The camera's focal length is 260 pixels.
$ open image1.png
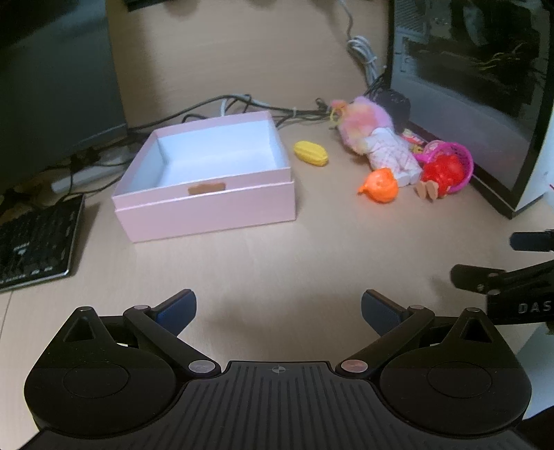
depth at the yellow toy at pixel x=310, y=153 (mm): 371
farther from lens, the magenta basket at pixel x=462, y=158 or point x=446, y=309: magenta basket at pixel x=462, y=158
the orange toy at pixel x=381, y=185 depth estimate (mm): 295
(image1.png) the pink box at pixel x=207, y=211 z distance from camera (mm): 262
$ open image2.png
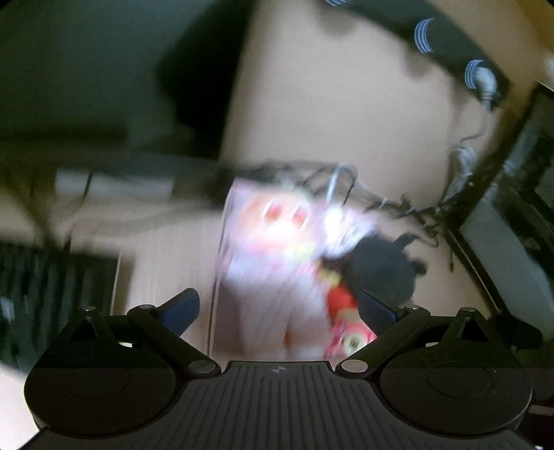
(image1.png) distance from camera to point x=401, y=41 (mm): 377
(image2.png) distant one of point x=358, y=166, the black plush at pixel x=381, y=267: point x=358, y=166
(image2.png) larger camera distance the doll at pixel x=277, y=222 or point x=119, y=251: point x=119, y=251
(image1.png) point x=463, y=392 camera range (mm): 40
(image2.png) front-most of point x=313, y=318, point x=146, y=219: point x=313, y=318
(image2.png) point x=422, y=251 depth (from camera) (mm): 457
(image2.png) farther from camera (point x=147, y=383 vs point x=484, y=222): point x=484, y=222
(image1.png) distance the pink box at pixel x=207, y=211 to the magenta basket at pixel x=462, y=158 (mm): 359
